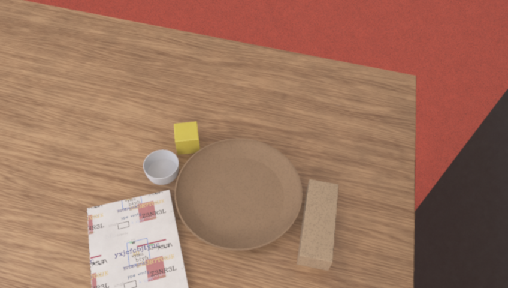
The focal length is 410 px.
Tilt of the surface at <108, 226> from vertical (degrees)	90 deg
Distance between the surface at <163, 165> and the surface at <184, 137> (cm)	6.6 cm
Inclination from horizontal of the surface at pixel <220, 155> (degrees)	20 deg
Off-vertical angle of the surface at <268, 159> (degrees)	68 deg
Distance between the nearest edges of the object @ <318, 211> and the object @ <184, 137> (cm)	21.3 cm
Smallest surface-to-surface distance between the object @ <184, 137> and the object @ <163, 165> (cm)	1.3 cm
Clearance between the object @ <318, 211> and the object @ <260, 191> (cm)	0.7 cm
